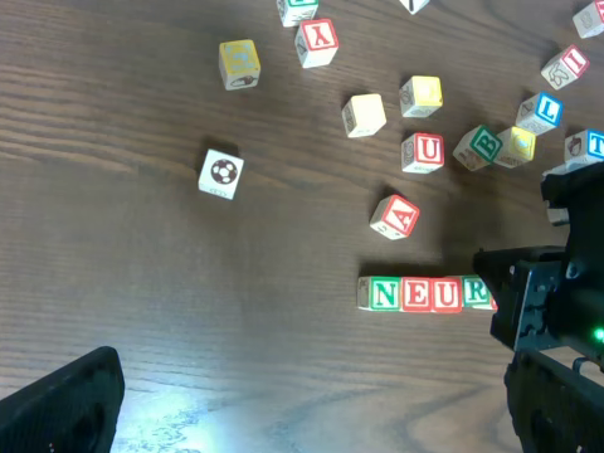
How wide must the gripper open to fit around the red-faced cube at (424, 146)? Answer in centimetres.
3.8 centimetres
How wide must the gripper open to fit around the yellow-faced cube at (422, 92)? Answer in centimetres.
4.0 centimetres
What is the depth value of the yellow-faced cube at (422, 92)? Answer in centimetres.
39.6 centimetres
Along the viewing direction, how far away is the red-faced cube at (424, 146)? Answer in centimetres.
38.9 centimetres
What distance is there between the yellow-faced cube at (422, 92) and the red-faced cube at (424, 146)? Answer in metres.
0.055 metres
